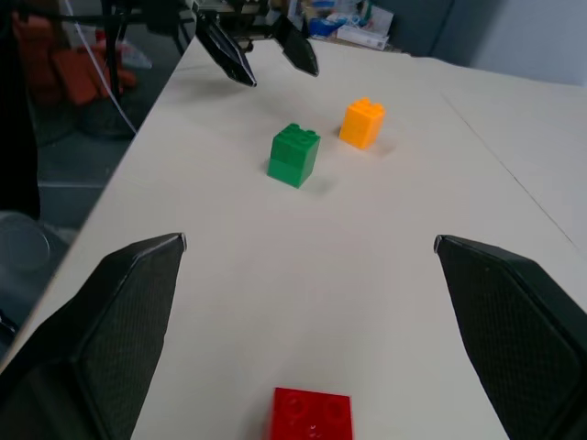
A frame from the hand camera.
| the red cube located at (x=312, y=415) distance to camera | 13.4 cm |
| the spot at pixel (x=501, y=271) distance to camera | 7.3 cm |
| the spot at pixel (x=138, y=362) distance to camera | 7.0 cm |
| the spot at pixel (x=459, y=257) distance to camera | 8.9 cm |
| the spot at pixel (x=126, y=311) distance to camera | 6.7 cm |
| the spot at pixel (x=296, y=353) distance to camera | 18.7 cm |
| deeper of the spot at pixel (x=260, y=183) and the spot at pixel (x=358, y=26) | The spot at pixel (x=358, y=26) |
